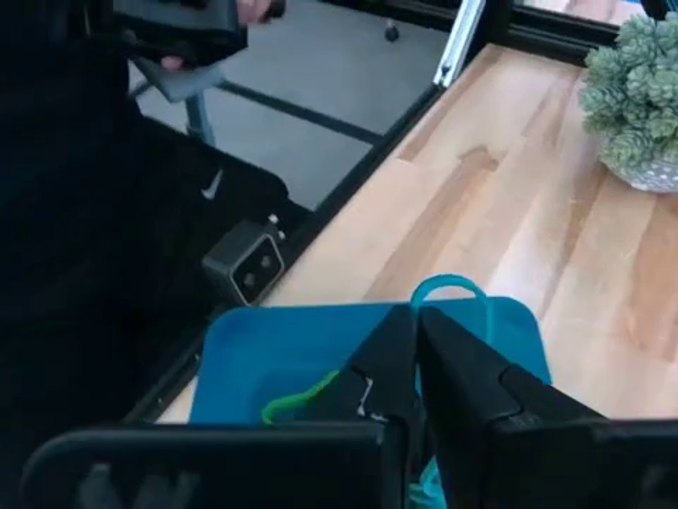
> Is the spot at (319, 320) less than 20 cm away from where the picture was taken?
No
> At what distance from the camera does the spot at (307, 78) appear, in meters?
1.98
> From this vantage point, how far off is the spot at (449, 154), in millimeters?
435
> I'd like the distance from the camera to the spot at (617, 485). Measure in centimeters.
3
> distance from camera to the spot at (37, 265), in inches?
19
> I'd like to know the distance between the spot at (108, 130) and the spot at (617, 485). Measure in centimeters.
56
